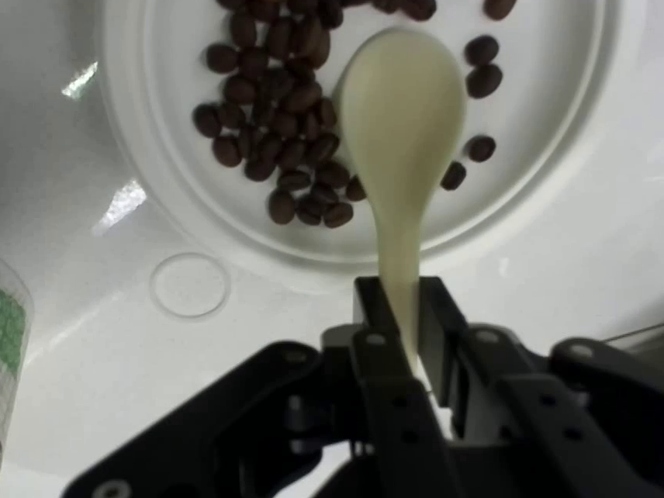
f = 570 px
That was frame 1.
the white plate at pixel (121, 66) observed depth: 6 inches
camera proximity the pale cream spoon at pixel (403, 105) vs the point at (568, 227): the pale cream spoon at pixel (403, 105)
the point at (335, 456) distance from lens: 10 inches
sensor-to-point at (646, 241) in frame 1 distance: 9 inches
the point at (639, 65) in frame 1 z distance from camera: 7 inches
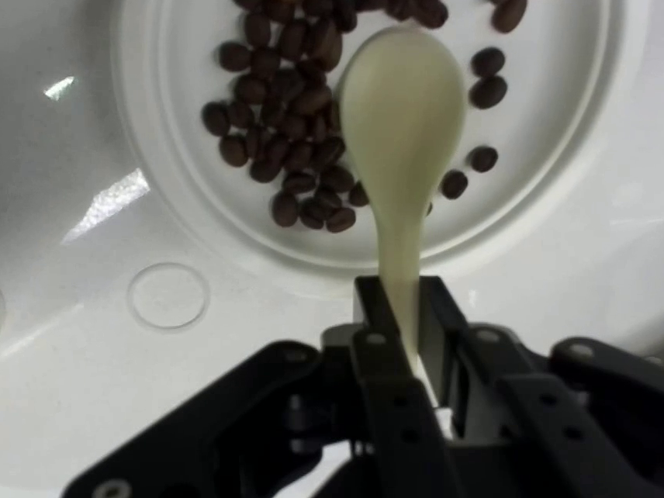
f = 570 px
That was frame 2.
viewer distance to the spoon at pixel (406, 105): 7 inches
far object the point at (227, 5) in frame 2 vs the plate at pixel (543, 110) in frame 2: the plate at pixel (543, 110) in frame 2
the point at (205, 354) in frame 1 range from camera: 9 inches
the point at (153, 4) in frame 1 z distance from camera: 6 inches
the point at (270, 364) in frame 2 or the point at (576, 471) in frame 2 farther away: the point at (270, 364) in frame 2
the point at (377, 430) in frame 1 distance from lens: 4 inches
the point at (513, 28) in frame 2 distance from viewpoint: 7 inches
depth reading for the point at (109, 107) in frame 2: 6 inches
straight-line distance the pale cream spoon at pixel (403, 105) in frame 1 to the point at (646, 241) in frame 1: 5 inches
